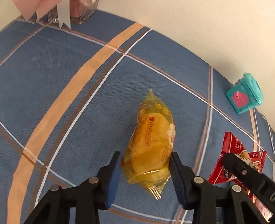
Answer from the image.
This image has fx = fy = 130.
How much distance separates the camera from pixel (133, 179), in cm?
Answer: 11
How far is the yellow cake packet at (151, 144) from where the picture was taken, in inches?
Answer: 4
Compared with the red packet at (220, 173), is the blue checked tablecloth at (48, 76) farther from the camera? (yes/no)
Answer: Yes.
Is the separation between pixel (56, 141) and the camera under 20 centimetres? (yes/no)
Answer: Yes.
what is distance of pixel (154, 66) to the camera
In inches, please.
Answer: 10
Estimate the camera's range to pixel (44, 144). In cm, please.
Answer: 14
